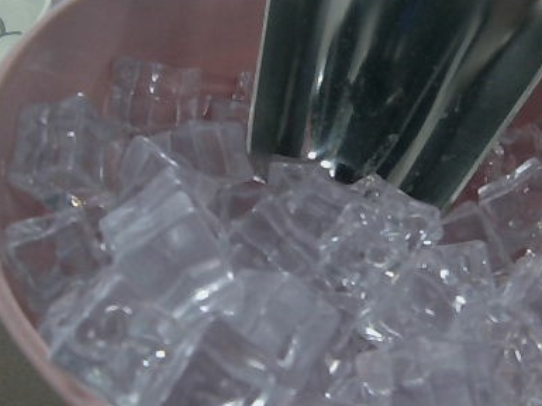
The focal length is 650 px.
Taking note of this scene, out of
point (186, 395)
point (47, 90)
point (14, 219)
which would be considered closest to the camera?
point (186, 395)

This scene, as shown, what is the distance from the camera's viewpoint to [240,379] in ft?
0.50

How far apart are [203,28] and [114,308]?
0.11 meters

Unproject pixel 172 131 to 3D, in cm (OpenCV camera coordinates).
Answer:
(-3.2, -2.3, 21.5)

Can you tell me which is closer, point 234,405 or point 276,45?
point 234,405

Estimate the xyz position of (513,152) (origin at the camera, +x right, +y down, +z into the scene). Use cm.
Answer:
(8.6, -1.8, 22.8)

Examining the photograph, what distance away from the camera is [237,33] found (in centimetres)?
23.2

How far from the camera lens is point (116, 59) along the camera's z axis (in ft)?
0.70

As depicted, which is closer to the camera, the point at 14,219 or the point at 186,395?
the point at 186,395

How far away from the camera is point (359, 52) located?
0.23m

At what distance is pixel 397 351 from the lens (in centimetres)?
17.4

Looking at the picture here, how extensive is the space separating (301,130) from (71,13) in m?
0.08

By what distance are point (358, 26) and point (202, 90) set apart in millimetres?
58

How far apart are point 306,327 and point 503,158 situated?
0.343ft

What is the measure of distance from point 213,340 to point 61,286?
0.04 m

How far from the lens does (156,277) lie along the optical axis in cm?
16.7

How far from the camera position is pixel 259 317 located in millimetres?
167

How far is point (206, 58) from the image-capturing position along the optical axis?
0.23 metres

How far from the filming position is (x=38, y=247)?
165 mm

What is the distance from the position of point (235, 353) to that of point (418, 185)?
0.10m

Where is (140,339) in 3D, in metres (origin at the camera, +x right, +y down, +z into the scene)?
(-0.030, 0.031, 0.153)

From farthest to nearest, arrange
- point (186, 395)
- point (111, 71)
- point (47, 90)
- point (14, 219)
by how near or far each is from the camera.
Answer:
1. point (111, 71)
2. point (47, 90)
3. point (14, 219)
4. point (186, 395)

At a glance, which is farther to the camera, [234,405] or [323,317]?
[323,317]
